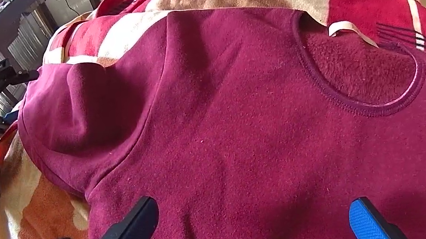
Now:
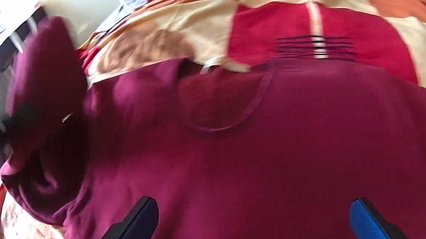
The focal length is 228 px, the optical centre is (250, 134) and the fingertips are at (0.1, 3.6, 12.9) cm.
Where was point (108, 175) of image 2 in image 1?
[181, 134]
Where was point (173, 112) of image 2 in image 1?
[303, 70]
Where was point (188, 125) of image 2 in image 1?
[329, 90]
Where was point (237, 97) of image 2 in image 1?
[388, 72]
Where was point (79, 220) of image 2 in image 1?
[111, 189]
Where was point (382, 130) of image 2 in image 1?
out of view
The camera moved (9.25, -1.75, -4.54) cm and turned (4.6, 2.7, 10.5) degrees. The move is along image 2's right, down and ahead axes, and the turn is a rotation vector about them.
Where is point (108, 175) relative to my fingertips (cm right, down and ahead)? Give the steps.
In image 1: (181, 134)
Lens distortion: too large to triangulate
Depth ≈ 19.6 cm
Right of the camera ≈ -14.4 cm
Down from the camera ≈ 4.2 cm
From the fingertips = (right, down, depth) - fingertips = (-14.4, 4.2, 19.6) - (0.1, 3.6, 12.9) = (-14.5, 0.6, 6.7) cm
Is that point where the fingertips would close? no
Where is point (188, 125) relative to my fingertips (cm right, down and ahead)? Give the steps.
In image 1: (329, 90)
Lens distortion: small
Without the rotation = (329, 90) rotated by (-4.6, -2.7, -10.5) degrees = (309, 97)
Shift in x = 309 - 188 = 121 px
Pixels from centre = 309 - 250 = 59 px
Depth = (focal length · move right - pixels from centre · move ahead) / shift = (228 · 9.25 - 59 · (-4.54)) / 121 = (2109 - (-267.86)) / 121 = 2376.86 / 121 = 19.6 cm
Right of the camera = (x - centre x) · depth / focal length = (188 - 250) · 19.6 / 228 = -5.3 cm
Down from the camera = (y - centre y) · depth / focal length = (125 - 134) · 19.6 / 228 = -0.8 cm
From the fingertips = (right, down, depth) - fingertips = (-5.3, -0.8, 19.6) - (0.1, 3.6, 12.9) = (-5.4, -4.4, 6.7) cm
Is that point where the fingertips would close? no
